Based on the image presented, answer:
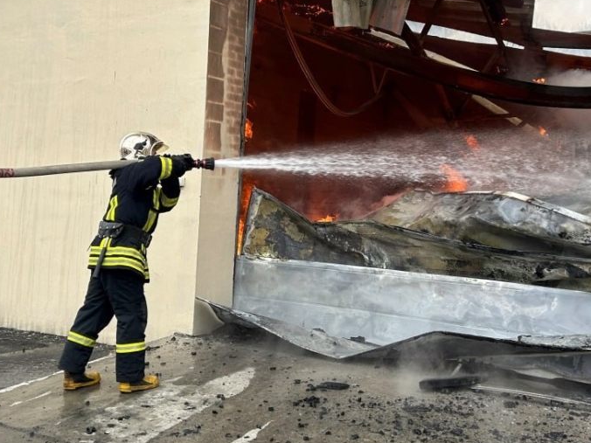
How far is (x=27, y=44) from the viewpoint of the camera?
6.60 m

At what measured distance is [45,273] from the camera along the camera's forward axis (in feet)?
21.0

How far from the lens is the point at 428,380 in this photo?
13.1 feet

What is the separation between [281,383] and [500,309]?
1.50 metres

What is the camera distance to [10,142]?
6.67 m

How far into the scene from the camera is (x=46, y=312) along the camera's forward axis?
639 cm

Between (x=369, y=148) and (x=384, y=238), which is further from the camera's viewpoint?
(x=369, y=148)

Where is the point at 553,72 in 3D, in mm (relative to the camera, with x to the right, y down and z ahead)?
(3375, -1951, 8601)

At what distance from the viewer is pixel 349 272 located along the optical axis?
5.02 meters

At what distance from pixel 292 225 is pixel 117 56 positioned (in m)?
2.17

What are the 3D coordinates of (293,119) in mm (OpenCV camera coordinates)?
(-23, -1298, 8490)

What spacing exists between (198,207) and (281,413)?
2.05m

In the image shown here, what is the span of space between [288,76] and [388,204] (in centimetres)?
307

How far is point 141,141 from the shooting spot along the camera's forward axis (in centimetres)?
468

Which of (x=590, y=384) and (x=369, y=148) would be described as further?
(x=369, y=148)

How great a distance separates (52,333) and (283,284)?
2.49 m

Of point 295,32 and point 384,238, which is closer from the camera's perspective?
point 384,238

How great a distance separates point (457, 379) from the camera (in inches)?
155

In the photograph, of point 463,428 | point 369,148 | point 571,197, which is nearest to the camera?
point 463,428

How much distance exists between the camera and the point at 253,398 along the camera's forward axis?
407 cm

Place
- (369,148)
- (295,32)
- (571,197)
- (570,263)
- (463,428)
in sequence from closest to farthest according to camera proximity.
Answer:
(463,428) < (570,263) < (571,197) < (295,32) < (369,148)

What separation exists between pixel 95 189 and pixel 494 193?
3.47m

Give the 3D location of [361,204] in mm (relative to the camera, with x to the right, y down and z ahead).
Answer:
(875, -230, 8780)
